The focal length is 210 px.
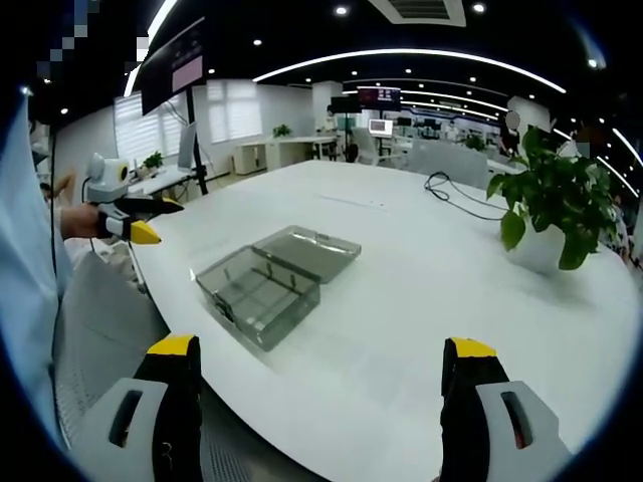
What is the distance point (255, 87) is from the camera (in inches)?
164.50

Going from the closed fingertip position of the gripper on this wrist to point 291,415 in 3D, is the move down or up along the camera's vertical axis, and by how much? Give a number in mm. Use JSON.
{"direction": "down", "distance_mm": 106}

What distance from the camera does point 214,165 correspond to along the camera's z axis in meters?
4.22

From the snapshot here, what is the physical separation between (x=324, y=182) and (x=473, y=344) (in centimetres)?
83.1

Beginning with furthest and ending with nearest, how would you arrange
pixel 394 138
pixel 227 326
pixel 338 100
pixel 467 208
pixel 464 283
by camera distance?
pixel 338 100, pixel 394 138, pixel 467 208, pixel 464 283, pixel 227 326

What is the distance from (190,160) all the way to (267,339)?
0.93m

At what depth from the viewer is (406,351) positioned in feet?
0.71

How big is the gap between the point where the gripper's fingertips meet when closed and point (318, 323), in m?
0.15

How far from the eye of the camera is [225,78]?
349.2cm

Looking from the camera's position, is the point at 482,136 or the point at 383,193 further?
the point at 482,136

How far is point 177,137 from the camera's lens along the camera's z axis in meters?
3.36

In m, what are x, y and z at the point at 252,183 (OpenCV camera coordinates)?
(-0.322, -0.289, 0.916)

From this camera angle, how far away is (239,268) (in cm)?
34.7

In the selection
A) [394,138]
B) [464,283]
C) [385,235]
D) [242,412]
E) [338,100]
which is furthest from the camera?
[338,100]

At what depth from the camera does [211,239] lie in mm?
472

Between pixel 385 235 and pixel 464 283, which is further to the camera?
pixel 385 235

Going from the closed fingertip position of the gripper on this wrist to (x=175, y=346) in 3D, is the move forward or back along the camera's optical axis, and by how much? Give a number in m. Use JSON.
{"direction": "back", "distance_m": 0.050}

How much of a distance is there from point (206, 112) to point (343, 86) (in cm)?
378.3

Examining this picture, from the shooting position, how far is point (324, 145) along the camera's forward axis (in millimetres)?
3741

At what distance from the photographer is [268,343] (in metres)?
0.22

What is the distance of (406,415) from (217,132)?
536.1 cm

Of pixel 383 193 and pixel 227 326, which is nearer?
pixel 227 326

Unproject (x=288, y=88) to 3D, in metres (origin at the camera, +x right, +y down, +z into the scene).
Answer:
(-0.968, -4.526, 4.852)

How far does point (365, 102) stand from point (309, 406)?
9.863 feet

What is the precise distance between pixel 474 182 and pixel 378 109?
2.04 metres

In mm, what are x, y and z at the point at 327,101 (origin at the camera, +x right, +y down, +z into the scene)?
(125, -3953, 4873)

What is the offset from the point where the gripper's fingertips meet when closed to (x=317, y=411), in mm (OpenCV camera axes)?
(-8, 102, 39)
